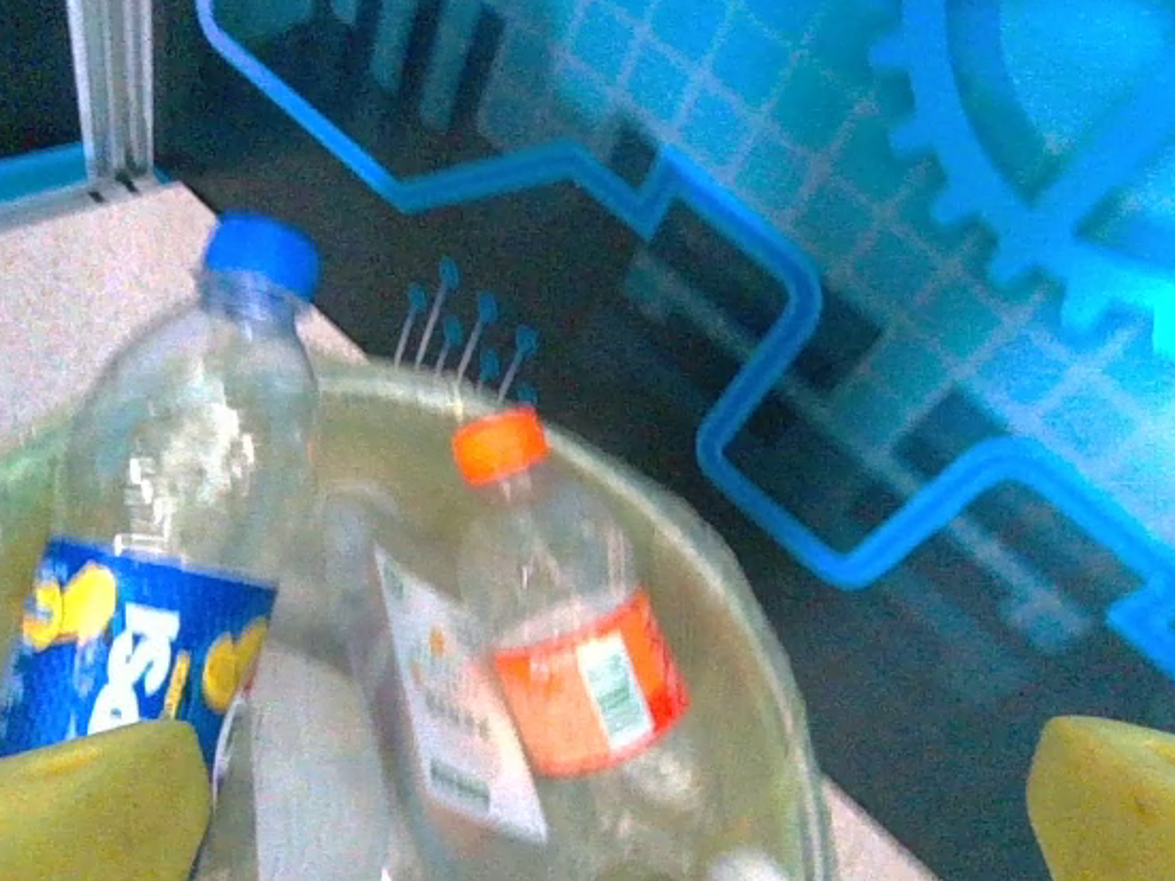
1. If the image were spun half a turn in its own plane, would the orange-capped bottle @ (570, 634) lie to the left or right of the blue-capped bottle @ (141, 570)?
Left
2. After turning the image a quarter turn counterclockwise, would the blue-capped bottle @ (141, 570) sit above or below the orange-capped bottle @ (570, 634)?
Below
